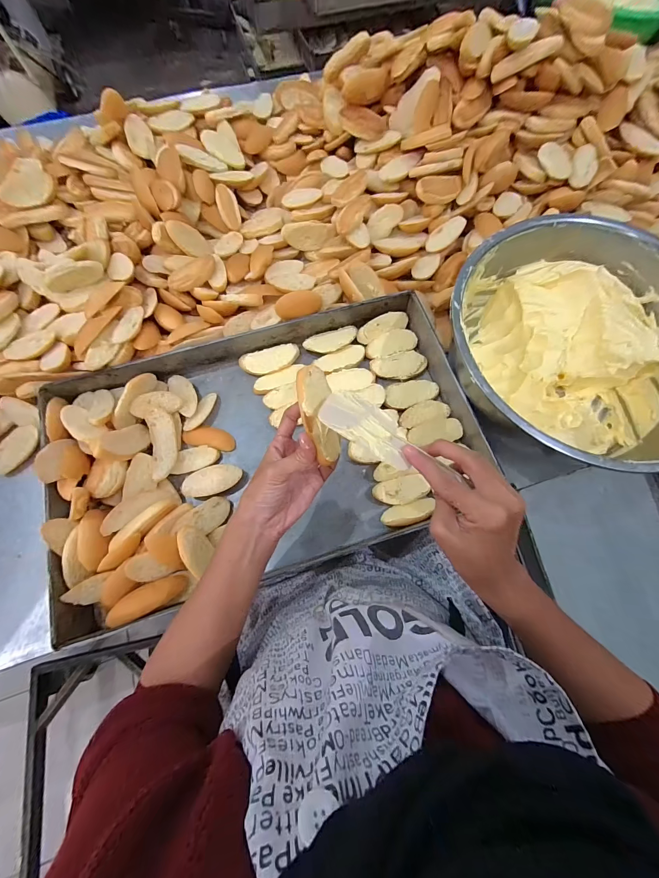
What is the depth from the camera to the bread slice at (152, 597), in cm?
40.4
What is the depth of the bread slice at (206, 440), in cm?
49.9
